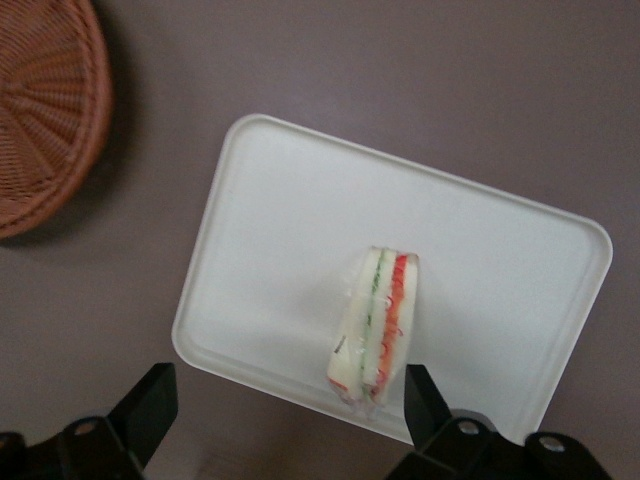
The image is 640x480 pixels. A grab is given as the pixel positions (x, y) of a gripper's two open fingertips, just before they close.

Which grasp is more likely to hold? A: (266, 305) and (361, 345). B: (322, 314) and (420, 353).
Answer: B

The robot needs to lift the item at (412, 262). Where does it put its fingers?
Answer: [[331, 317], [414, 343]]

